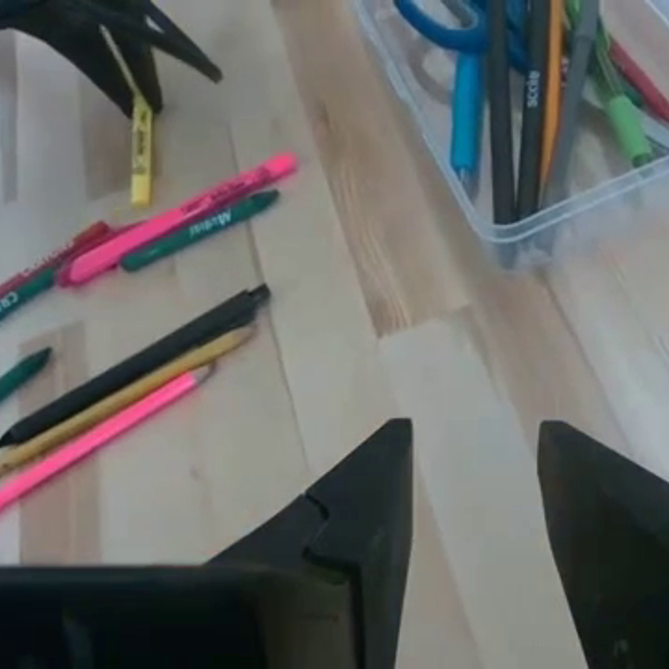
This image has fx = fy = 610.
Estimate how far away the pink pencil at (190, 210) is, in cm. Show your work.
Physical span ≈ 13.8 cm
Opposite edges: (58, 281), (293, 156)
Span in the image = √((293 - 58)² + (281 - 156)²) = 266 px
Distance from the camera = focal length · physical span / span in the image = 610 · 13.8 / 266 = 31.6 cm
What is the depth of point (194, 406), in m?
0.27
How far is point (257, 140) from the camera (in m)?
0.33
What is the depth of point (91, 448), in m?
0.27
